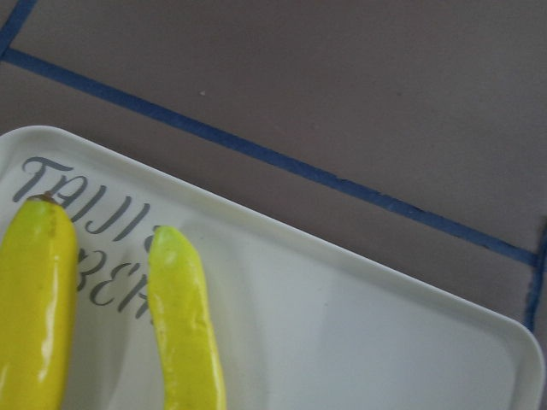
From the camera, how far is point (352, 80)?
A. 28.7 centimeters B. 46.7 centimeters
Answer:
A
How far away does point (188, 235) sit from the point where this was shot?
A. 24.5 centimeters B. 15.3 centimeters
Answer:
A
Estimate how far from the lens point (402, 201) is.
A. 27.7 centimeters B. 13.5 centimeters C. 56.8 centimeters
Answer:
A
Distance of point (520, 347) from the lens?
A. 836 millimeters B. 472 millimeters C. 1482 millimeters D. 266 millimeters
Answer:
D
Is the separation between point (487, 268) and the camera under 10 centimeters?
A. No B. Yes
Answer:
A
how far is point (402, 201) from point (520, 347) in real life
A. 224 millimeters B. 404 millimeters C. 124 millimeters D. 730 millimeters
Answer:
C
